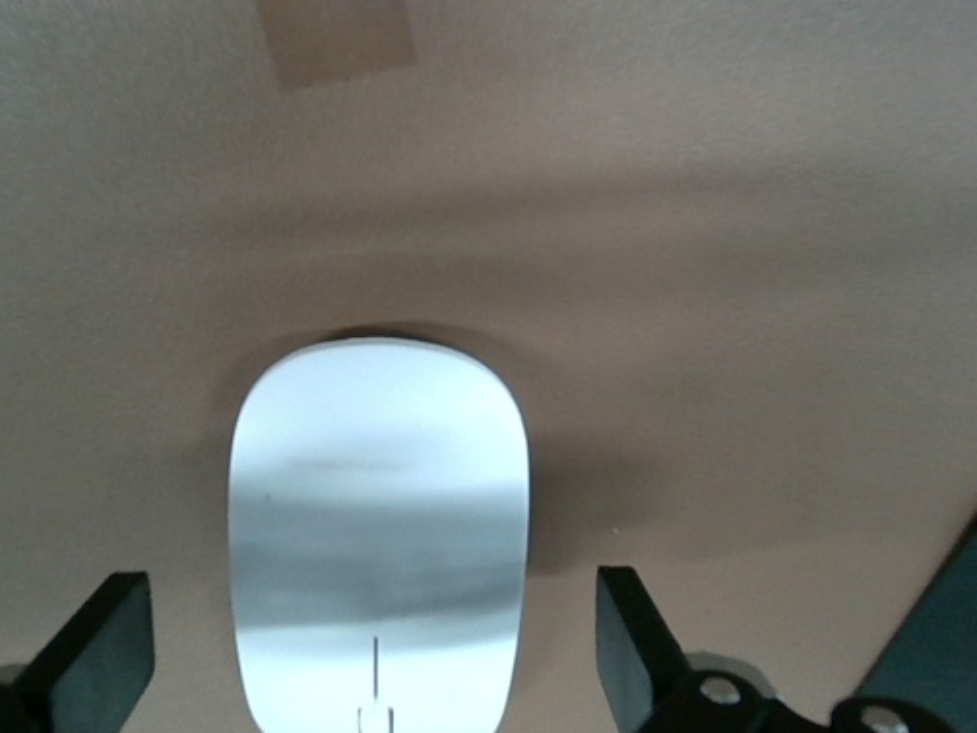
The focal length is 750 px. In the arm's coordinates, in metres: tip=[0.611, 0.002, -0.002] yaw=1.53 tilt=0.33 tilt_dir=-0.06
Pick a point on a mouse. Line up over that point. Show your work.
Mouse: pixel (377, 540)
Going straight down, the gripper lands at: (377, 583)
Offset right in the image ≈ 0.000 m
Offset up in the image ≈ 0.014 m
Image right, in the arm's axes = (cos(yaw), sin(yaw)) = (cos(1.53), sin(1.53)) = (0.041, 0.999)
Image up, in the arm's axes = (-sin(yaw), cos(yaw)) = (-0.999, 0.041)
Move = offset right × image right + offset up × image up = 0.000 × (0.041, 0.999) + 0.014 × (-0.999, 0.041) = (-0.014, 0.001) m
New position = tip + move = (0.611, 0.002) + (-0.014, 0.001) = (0.597, 0.003) m
Distance to move = √((-0.014)² + 0.001²) = 0.014 m
Already lined up (within 0.02 m)? 0.014 < 0.02, so yes
